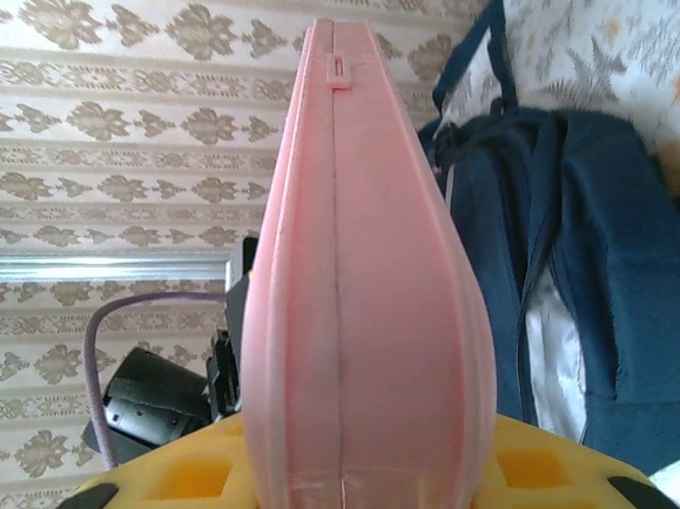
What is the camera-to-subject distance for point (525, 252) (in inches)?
12.04

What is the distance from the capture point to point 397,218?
68 mm

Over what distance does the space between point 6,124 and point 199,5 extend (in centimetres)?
30.9

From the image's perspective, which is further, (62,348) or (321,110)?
(62,348)

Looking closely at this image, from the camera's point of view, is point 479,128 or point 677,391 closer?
point 677,391

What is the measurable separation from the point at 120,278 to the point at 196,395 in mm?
647

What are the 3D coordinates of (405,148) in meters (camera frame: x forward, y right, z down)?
(0.081, 0.012, -0.019)

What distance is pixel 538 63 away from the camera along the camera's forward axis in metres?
0.39

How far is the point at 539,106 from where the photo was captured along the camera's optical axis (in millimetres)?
390

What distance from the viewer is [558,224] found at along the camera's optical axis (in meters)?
0.27

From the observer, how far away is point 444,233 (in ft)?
0.22

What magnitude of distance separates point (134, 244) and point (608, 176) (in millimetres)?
803

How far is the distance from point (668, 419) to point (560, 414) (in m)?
0.06

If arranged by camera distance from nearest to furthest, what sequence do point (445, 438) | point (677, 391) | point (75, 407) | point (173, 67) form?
point (445, 438) < point (677, 391) < point (173, 67) < point (75, 407)

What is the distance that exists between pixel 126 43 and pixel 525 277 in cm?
47.6

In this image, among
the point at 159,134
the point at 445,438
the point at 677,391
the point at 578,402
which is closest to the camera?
the point at 445,438

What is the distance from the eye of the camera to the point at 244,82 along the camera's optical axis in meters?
0.56

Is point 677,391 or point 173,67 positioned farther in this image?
point 173,67

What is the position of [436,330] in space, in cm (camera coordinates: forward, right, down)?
(5.9, 1.2, 1.0)

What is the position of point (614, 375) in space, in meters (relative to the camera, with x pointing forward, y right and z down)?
(0.237, 0.146, 0.064)

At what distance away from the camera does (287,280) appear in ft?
0.20

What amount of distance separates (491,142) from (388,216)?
1.054 ft

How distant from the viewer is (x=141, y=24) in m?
0.48
